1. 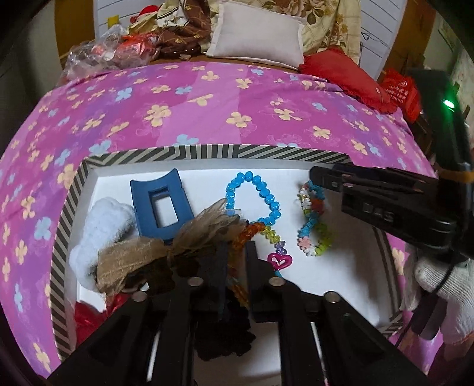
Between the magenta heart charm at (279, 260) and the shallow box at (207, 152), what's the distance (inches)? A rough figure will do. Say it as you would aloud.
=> Five inches.
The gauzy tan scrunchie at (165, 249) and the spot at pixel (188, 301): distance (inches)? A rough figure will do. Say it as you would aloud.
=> Two inches.
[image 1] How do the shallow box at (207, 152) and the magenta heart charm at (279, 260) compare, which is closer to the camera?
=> The magenta heart charm.
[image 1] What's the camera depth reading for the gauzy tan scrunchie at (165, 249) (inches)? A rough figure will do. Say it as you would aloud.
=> Five inches.
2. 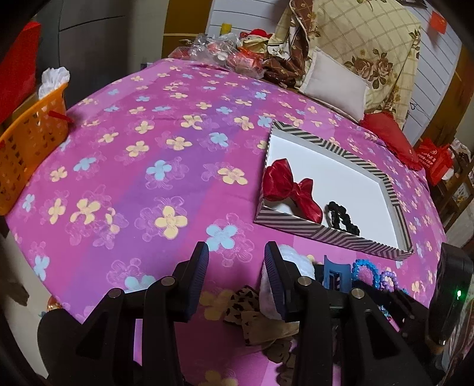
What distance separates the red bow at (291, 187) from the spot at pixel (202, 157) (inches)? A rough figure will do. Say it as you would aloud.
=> Six inches.
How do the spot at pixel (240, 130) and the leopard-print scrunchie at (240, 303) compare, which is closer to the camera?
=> The leopard-print scrunchie at (240, 303).
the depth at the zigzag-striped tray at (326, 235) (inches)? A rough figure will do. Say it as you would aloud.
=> Eight inches.
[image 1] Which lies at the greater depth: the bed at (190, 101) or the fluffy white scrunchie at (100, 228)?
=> The bed.
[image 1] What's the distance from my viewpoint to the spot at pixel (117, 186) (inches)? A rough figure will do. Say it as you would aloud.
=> Seven inches.
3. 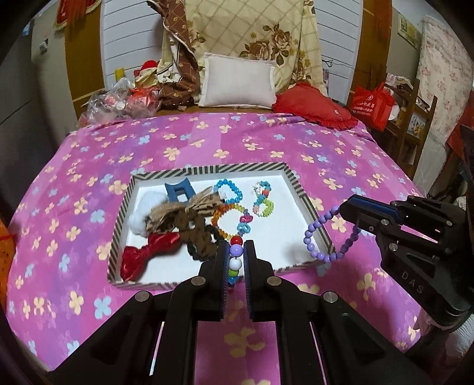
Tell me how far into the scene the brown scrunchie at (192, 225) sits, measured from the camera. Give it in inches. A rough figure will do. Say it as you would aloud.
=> Eleven inches.
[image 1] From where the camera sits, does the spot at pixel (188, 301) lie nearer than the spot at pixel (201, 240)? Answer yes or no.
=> Yes.
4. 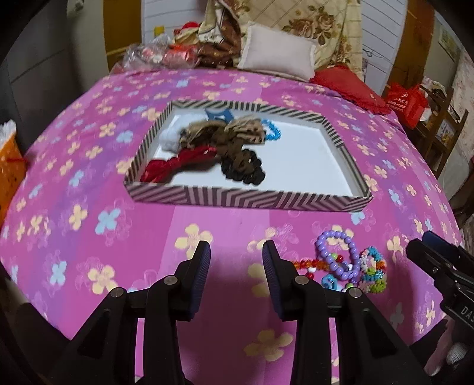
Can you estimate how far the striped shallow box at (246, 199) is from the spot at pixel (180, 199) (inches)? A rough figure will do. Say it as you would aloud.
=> Three inches.
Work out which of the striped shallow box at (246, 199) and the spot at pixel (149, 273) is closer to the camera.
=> The spot at pixel (149, 273).
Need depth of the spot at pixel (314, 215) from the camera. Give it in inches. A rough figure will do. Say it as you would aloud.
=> Nine inches.
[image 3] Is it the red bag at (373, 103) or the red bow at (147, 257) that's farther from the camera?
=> The red bag.
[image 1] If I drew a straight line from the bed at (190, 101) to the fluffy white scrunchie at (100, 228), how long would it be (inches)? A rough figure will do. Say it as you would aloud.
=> Nine inches.
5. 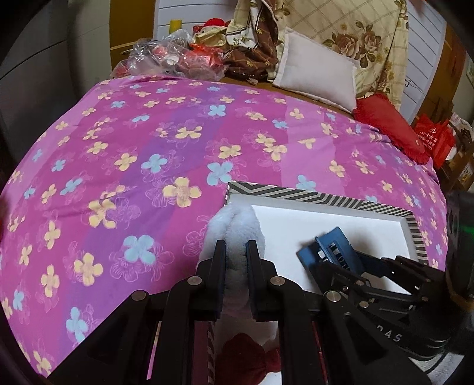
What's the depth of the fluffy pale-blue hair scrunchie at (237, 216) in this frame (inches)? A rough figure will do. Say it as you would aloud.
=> Five inches.
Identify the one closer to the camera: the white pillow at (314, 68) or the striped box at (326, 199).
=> The striped box.
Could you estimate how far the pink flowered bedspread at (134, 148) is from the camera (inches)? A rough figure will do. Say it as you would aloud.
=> Ten inches.
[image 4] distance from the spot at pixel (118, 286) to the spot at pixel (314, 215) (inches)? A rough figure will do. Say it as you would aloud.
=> Ten inches.
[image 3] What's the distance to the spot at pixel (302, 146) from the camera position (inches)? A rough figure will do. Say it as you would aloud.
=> Twenty-one inches.
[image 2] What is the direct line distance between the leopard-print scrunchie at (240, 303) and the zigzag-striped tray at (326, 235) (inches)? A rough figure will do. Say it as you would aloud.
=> Five inches.
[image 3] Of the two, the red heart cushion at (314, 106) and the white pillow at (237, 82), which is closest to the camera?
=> The red heart cushion.
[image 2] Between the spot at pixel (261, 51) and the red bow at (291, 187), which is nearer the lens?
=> The red bow at (291, 187).
